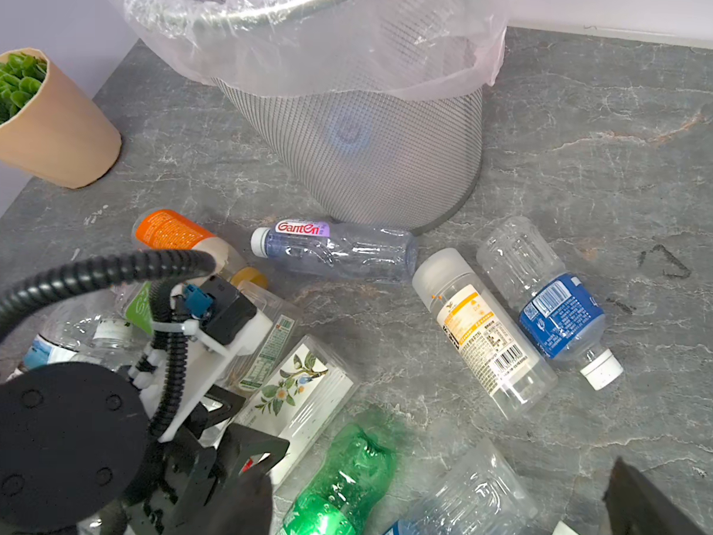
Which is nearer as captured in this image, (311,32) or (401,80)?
(311,32)

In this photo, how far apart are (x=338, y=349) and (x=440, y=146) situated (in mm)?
224

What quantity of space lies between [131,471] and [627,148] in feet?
1.654

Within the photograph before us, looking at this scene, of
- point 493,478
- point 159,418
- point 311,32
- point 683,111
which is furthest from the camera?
point 683,111

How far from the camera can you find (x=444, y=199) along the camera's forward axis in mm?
414

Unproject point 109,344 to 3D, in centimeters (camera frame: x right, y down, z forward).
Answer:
(-25.6, 7.6, 49.0)

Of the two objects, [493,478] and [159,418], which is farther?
[493,478]

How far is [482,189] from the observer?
44.9 cm

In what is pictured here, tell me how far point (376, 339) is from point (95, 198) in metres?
0.471

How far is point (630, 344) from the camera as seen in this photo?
33.3 cm

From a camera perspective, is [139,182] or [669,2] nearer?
[669,2]

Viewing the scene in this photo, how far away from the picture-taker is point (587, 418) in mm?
325

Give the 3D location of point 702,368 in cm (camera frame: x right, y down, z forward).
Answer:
(31.3, 8.7, 30.4)

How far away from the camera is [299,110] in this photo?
0.282 m

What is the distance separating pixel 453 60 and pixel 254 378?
321mm

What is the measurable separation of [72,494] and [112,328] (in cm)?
34.5

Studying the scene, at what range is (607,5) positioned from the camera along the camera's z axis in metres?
0.467

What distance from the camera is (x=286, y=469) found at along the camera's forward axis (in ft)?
1.298

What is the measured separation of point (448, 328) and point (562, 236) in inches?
6.53

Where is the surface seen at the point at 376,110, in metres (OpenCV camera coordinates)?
(0.016, -0.105, 0.283)

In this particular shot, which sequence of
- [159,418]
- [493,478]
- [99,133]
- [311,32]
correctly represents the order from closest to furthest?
1. [311,32]
2. [159,418]
3. [493,478]
4. [99,133]

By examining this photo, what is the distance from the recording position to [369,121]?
11.50 inches

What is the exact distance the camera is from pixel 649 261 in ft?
1.155
